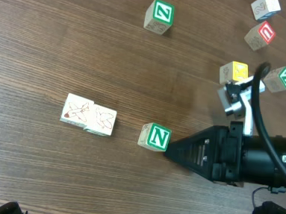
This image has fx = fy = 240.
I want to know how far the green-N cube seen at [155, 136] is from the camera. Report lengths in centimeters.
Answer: 30.7 cm
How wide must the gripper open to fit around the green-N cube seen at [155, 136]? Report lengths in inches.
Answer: 1.5 in
